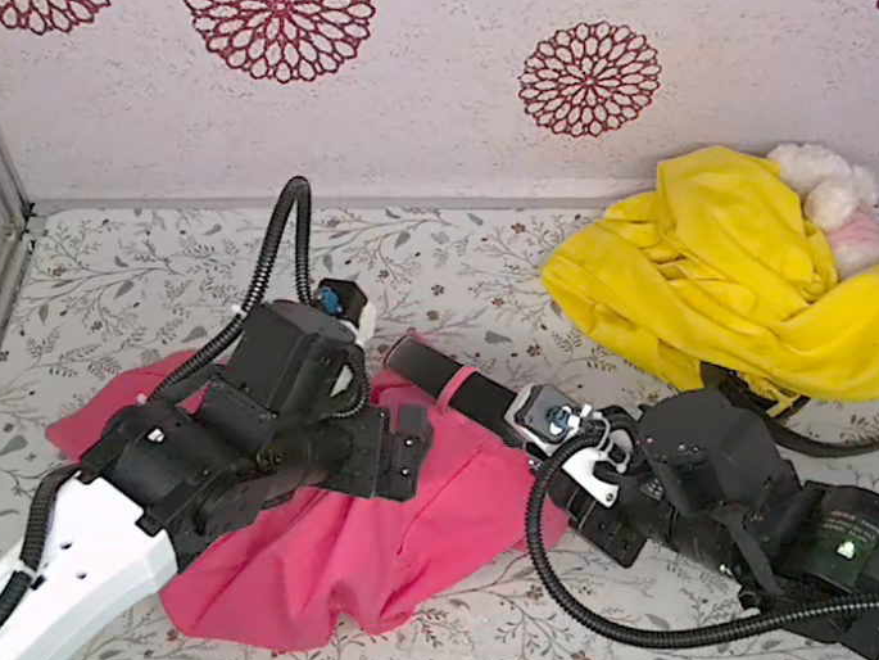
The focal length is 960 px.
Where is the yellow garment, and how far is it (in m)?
(720, 267), 1.010 m
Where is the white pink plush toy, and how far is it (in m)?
(839, 194), 1.025 m
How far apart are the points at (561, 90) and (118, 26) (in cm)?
51.9
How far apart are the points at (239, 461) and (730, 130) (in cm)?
88.1
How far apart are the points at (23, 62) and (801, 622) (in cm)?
99.5
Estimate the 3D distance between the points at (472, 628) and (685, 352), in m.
0.369
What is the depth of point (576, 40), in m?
1.101
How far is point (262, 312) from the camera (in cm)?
56.0
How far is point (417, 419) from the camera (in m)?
0.676
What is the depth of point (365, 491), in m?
0.661
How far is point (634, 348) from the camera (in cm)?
107.1
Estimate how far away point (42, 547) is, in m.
0.473
